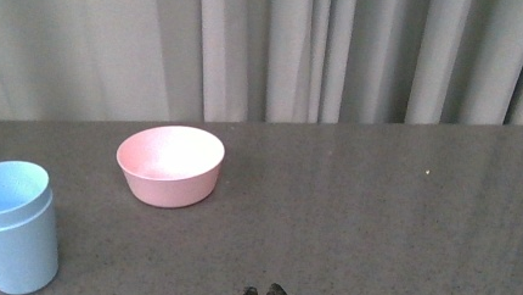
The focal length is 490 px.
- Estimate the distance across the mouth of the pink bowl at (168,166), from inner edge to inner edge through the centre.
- 0.116 m
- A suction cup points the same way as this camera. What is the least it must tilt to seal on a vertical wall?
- 28°
